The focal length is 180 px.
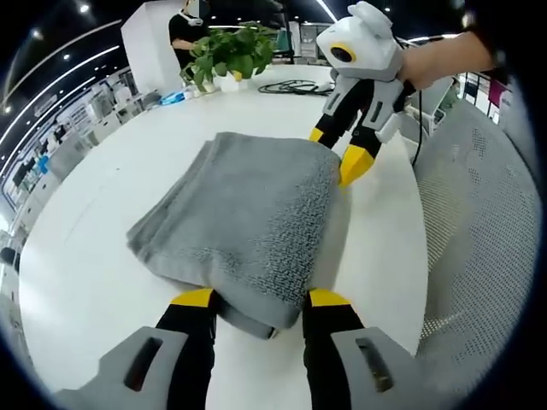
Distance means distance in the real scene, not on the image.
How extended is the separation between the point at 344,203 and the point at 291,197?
9.2 centimetres

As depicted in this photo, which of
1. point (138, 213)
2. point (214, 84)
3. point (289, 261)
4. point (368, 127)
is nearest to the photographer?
point (289, 261)

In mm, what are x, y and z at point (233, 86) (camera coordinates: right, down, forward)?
(-135, -483, 592)

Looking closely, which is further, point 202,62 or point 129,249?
point 202,62

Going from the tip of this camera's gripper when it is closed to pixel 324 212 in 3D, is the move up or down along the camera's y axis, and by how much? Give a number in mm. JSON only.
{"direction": "up", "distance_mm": 48}

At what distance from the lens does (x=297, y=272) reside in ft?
0.338

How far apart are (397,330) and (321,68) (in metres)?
1.544

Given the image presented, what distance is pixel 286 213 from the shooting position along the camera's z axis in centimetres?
12.9

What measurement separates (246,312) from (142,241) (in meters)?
0.118

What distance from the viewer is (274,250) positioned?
111 mm

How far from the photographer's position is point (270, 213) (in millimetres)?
131

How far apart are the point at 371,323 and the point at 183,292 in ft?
0.558

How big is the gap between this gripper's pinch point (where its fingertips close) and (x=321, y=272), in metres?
0.056

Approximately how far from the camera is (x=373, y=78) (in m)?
0.127

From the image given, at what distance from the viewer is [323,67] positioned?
1.155m

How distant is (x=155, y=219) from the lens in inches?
5.99

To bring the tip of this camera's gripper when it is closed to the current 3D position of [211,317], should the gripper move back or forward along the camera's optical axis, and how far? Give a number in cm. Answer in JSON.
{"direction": "back", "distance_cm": 4.6}

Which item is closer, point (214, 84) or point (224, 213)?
point (224, 213)

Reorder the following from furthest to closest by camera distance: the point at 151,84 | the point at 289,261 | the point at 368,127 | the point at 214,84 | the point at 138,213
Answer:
the point at 151,84 > the point at 214,84 > the point at 138,213 > the point at 368,127 > the point at 289,261

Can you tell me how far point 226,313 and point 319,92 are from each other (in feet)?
1.991

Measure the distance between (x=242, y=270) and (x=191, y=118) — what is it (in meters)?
0.496

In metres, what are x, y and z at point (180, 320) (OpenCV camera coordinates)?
(-0.041, 0.053, 0.067)

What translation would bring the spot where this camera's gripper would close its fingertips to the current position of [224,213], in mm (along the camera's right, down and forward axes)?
(-32, -47, 18)

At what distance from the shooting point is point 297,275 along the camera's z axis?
0.101 m

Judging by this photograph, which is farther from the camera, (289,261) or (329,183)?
(329,183)

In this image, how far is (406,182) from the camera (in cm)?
21.1

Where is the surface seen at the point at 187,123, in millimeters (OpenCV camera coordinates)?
(-218, -232, 421)
